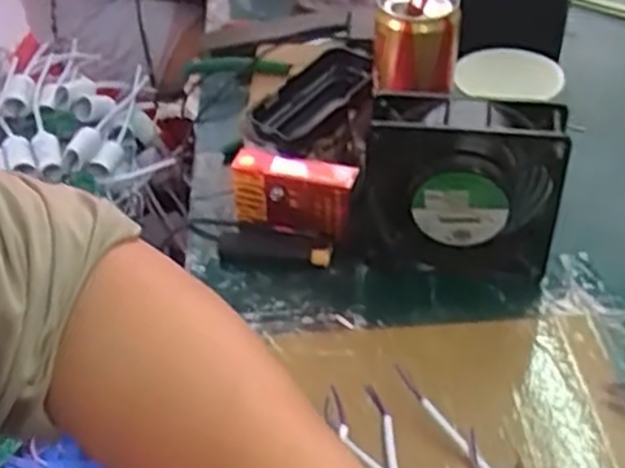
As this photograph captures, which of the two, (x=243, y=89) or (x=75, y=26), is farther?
(x=75, y=26)

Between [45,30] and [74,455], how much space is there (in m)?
0.735

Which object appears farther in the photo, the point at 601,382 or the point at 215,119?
the point at 215,119

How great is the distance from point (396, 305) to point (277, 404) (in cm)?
26.4

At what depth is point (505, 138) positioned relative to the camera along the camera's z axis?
479mm

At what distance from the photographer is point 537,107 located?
49.5 cm

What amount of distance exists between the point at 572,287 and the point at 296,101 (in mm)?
249

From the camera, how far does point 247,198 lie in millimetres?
581

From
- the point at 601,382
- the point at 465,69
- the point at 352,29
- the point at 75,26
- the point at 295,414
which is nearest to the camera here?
the point at 295,414

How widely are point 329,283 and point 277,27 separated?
0.334m

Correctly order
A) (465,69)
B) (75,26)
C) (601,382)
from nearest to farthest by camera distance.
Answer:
(601,382)
(465,69)
(75,26)

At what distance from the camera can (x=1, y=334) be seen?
1.104ft

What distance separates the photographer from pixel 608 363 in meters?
0.492

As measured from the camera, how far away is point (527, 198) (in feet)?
1.680

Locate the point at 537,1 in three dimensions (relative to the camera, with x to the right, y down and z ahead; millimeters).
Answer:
(199, -205, 725)

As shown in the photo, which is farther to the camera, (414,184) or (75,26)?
(75,26)

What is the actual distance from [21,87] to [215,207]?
36.6 centimetres

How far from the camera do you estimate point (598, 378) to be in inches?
19.07

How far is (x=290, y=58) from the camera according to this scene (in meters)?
0.737

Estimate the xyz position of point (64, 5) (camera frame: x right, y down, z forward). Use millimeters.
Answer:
(-375, -345, 1212)

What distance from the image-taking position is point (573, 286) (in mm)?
536

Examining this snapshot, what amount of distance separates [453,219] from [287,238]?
0.124 meters

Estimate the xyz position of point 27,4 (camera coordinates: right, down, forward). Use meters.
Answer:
(-0.453, -0.366, 1.273)
